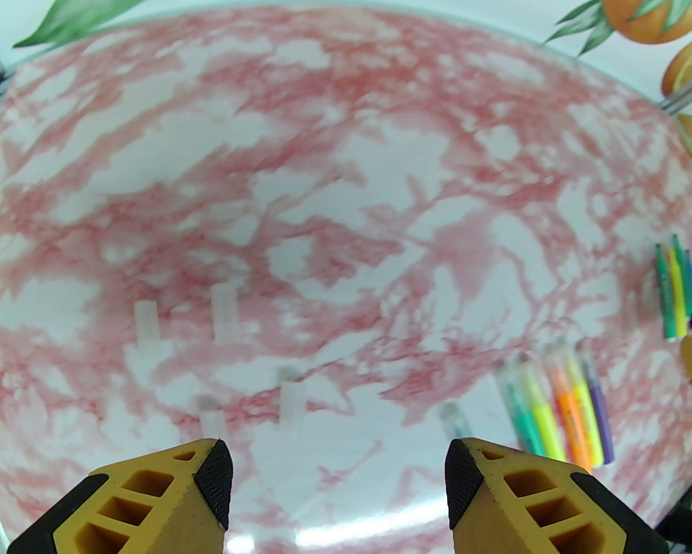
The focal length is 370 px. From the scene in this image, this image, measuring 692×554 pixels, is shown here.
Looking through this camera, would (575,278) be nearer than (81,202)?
No

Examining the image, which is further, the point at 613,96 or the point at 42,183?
the point at 613,96

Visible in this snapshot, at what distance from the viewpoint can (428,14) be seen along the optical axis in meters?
0.316

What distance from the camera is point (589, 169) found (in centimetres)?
30.7

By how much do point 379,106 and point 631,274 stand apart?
31.3cm

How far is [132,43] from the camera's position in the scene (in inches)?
9.56

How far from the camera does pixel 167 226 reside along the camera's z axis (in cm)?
22.1

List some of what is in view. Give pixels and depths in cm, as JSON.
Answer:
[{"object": "counter", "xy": [378, 163], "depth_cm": 25.6}]

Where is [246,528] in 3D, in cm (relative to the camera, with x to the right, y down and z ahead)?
(-5.9, 16.3, 19.0)

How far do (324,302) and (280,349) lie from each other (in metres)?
0.040

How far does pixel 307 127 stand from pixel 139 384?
8.35 inches

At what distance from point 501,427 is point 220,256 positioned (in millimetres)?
232

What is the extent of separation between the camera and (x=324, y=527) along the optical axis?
19.9 cm

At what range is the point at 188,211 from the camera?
22.5 cm

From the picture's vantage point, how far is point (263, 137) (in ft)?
0.802

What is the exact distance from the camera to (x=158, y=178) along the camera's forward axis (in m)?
0.225

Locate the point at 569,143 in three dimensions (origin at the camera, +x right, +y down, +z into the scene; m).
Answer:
(0.247, -0.145, 0.307)

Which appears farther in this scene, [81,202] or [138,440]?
[81,202]
